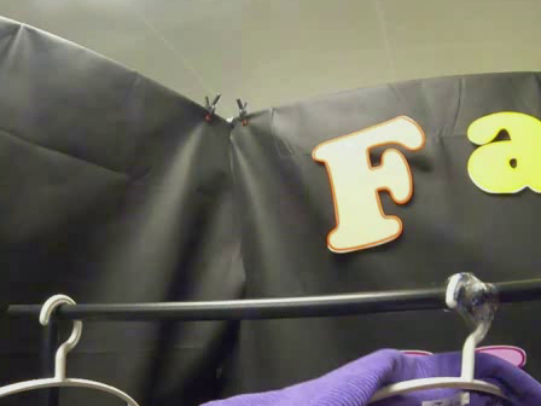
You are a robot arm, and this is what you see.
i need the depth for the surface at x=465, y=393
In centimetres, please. 20.6
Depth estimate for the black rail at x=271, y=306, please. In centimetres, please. 27.4
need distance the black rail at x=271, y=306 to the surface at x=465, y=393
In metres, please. 0.159
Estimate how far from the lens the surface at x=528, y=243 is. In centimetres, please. 62.0
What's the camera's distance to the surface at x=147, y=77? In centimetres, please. 94.0
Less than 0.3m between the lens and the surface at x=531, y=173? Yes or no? no
